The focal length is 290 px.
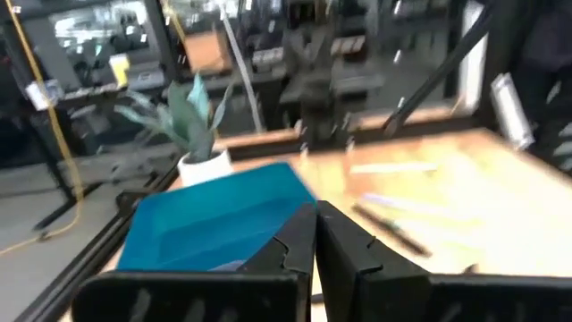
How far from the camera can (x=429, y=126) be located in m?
0.671

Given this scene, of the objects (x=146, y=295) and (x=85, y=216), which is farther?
(x=85, y=216)

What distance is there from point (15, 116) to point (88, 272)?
2082mm

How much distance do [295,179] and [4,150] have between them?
4.240 m

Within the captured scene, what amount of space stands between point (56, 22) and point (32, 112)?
134.9cm

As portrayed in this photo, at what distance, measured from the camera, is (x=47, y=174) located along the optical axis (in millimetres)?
3246

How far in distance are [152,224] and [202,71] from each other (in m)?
0.867

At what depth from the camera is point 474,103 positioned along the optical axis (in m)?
0.649

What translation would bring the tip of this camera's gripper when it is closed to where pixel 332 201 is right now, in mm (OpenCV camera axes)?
(64, 45, 385)

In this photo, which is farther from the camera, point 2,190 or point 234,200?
point 2,190

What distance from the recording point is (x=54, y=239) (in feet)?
6.779

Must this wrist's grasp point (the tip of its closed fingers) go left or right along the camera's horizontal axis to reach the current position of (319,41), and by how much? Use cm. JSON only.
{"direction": "right", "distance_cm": 3.6}

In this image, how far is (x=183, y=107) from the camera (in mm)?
470

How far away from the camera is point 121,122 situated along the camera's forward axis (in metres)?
3.066

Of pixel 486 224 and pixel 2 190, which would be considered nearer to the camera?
pixel 486 224

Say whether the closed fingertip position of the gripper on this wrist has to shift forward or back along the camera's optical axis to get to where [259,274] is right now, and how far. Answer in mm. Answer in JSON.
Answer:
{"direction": "back", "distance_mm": 75}

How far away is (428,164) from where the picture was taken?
552 mm

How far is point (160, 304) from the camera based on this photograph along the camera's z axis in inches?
1.39

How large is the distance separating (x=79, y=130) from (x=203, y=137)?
10.908 feet

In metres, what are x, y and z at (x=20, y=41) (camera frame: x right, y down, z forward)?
(-1.741, -0.793, 1.863)

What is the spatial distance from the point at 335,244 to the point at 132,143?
3556 millimetres

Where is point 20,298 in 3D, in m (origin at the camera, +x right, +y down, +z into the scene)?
(-1.466, 0.733, 1.570)

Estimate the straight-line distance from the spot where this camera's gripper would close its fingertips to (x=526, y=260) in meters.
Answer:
0.346

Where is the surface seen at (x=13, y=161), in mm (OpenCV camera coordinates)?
(-3157, -29, 3294)

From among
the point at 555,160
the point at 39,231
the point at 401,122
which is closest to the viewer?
the point at 555,160

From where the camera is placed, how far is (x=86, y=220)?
2.250 meters

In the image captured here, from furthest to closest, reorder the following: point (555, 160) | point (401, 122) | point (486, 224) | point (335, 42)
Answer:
point (401, 122) > point (555, 160) > point (335, 42) > point (486, 224)
